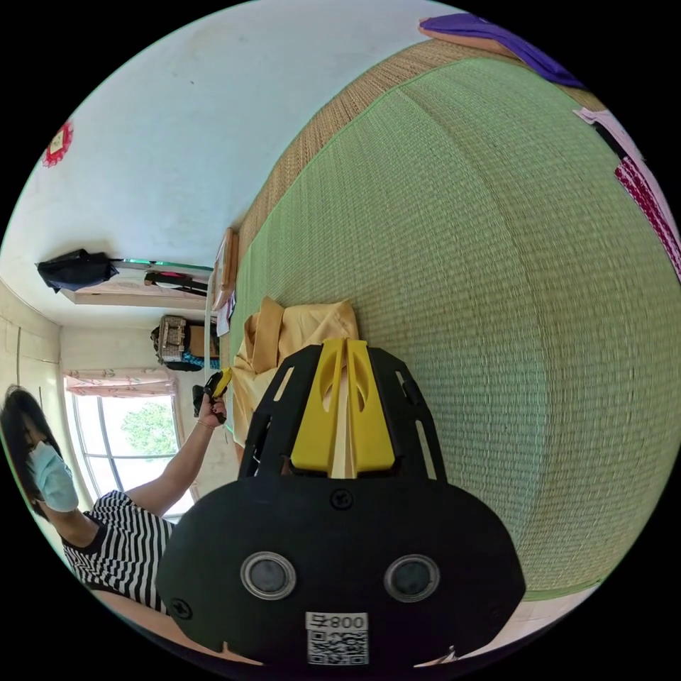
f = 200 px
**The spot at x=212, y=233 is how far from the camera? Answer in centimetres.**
I'd say 77.3 cm.

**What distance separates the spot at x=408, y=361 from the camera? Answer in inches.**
7.0 in from the camera.

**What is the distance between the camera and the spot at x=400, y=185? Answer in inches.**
7.0 in or so.

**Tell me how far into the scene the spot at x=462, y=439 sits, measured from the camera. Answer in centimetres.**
It's 13.6 cm away.

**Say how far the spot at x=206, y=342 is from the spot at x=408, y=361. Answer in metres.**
1.140 m

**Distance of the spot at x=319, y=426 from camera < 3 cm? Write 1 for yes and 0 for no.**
0

